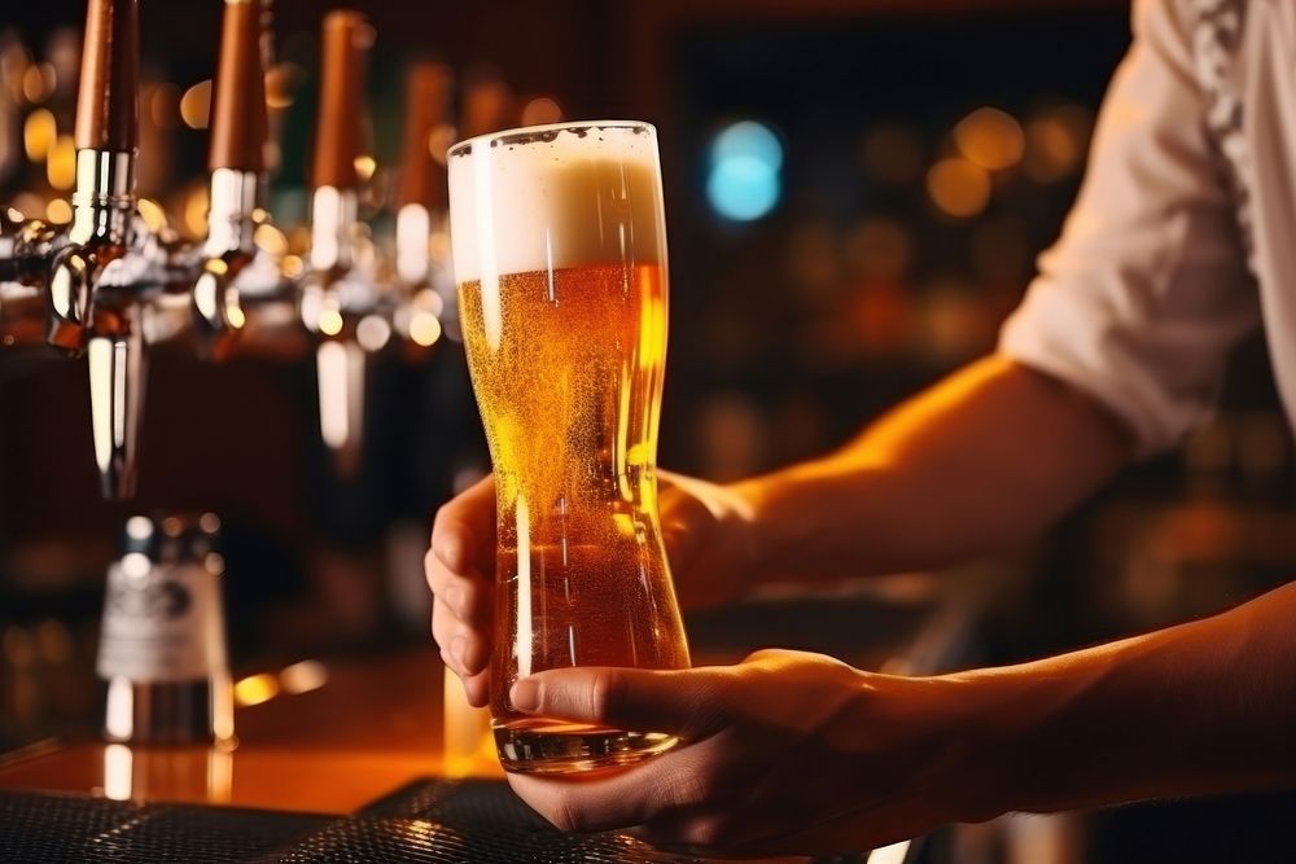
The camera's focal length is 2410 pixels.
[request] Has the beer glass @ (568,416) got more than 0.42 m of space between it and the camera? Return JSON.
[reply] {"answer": true}
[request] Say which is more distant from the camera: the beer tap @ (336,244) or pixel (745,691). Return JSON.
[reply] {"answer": "beer tap @ (336,244)"}
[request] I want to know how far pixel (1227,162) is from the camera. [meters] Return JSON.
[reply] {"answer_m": 1.179}
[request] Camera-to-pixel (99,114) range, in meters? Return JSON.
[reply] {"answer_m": 0.931}
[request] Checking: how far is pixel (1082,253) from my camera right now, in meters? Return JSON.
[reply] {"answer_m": 1.228}
